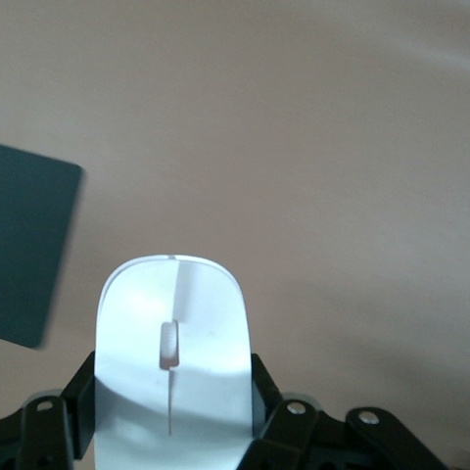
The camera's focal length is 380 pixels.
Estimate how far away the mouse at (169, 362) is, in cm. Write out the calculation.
Real size ≈ 5.2 cm
Opposite edges: (95, 362), (250, 362)
Size in pixels = 250 − 95 = 155 px
Depth = focal length × real size / size in pixels = 380 × 5.2 / 155 = 12.7 cm
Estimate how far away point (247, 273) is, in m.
0.391
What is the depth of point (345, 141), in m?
0.375
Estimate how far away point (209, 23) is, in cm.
38.3
